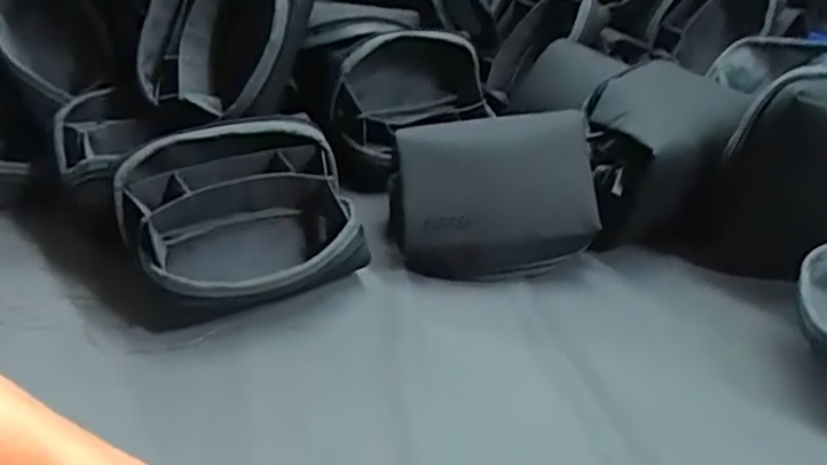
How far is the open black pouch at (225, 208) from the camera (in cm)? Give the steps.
Endpoints: (125, 245), (338, 179)
True span ~ 16.8 cm
Apparent span = sqrt((338 - 125)**2 + (245 - 179)**2) = 223 px
Focal length ~ 720 px
Depth = focal length * true span / apparent span = 720 * 16.8 / 223 = 54.2 cm
